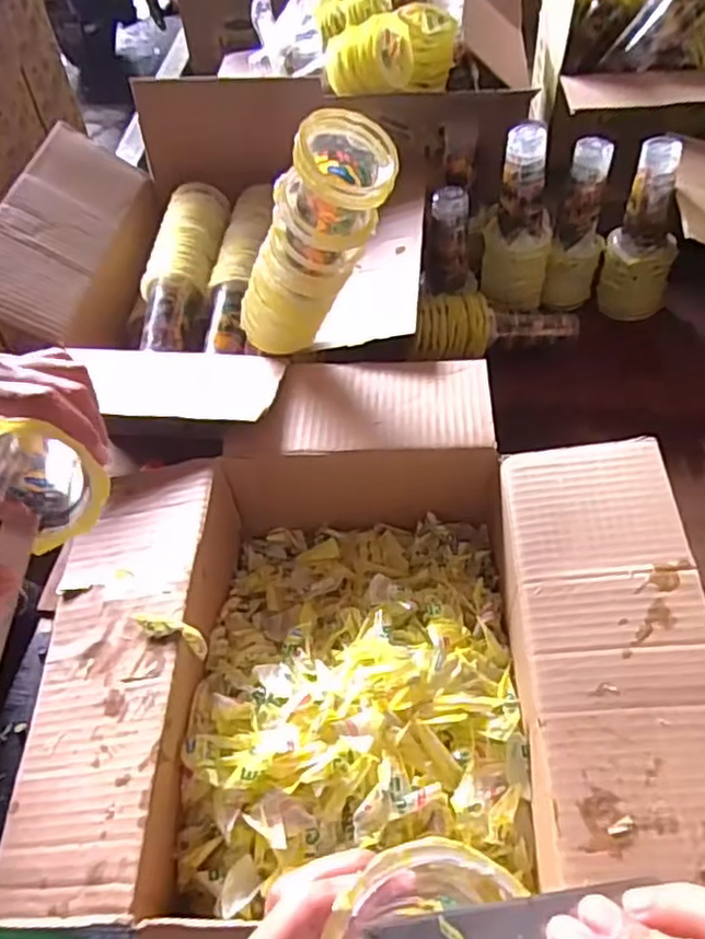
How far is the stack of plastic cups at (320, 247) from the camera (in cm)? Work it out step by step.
Edges: (363, 115), (263, 355)
Real size ≈ 21.0 cm
Size in pixels = sqrt((363 - 263)^2 + (355 - 115)^2) = 260 px
Focal length ≈ 700 px
Depth = focal length * real size / size in pixels = 700 * 21.0 / 260 = 56.5 cm
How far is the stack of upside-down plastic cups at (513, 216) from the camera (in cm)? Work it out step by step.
Edges: (525, 122), (514, 312)
Real size ≈ 21.7 cm
Size in pixels = sqrt((525 - 514)^2 + (312 - 122)^2) = 190 px
Depth = focal length * real size / size in pixels = 700 * 21.7 / 190 = 79.9 cm
